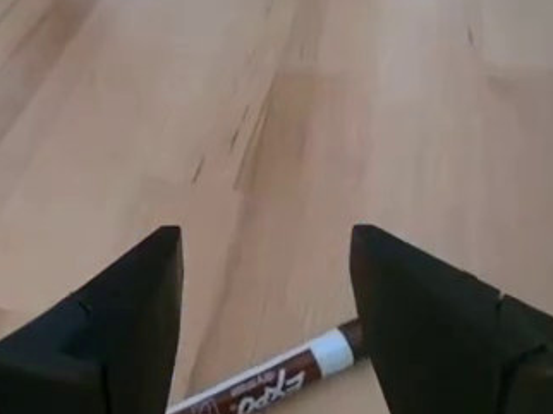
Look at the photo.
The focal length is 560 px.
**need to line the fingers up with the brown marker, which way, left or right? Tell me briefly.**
Right.

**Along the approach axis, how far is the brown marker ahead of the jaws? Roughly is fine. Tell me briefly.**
Approx. 4 cm.

